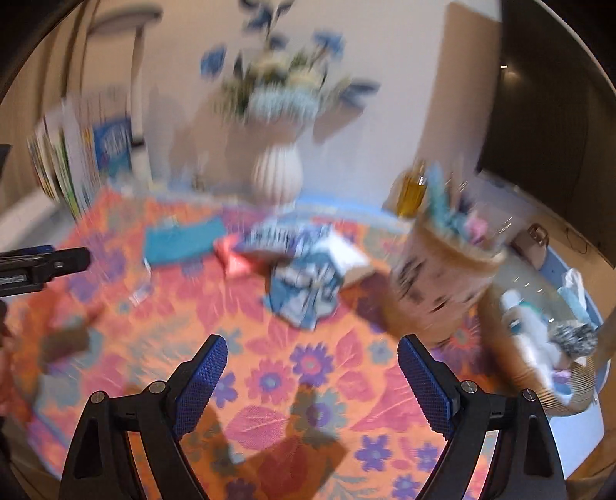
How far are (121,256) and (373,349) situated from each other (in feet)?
1.175

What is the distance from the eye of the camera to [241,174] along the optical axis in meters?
0.481

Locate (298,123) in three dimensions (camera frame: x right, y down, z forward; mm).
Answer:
(-18, -227, 308)

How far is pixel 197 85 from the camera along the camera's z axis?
0.345 m

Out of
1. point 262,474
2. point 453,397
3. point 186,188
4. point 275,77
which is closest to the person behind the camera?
point 453,397

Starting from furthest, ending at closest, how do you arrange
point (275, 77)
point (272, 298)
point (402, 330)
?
1. point (275, 77)
2. point (272, 298)
3. point (402, 330)

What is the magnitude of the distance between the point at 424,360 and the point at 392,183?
0.457m

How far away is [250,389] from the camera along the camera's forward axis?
0.172 m

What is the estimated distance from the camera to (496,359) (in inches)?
7.09

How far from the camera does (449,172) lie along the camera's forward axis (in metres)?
0.418

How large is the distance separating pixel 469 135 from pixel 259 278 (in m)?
0.500

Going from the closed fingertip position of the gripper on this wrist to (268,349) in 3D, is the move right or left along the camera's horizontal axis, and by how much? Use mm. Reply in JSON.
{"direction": "left", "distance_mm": 39}

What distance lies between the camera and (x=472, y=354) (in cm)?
21.4

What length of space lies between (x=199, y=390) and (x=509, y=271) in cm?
43.2

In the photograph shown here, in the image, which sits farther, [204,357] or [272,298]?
[272,298]

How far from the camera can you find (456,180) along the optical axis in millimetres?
173

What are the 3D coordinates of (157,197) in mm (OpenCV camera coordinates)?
(-320, -157, 401)

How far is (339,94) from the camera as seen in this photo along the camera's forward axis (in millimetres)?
347

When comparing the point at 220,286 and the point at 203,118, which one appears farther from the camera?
the point at 203,118

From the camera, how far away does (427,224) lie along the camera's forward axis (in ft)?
0.558

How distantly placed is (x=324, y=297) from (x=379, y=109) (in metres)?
0.381

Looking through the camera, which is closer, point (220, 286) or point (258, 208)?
point (220, 286)

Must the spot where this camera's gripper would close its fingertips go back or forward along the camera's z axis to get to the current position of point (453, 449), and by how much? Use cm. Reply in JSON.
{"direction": "back", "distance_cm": 8.9}

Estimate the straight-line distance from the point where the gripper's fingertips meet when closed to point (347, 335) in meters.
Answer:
0.105

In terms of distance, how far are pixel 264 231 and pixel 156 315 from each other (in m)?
0.153

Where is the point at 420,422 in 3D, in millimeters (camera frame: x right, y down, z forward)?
(93, 128, 157)

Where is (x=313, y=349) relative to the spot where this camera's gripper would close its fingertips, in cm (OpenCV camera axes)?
(0.1, 3.4, 8.1)
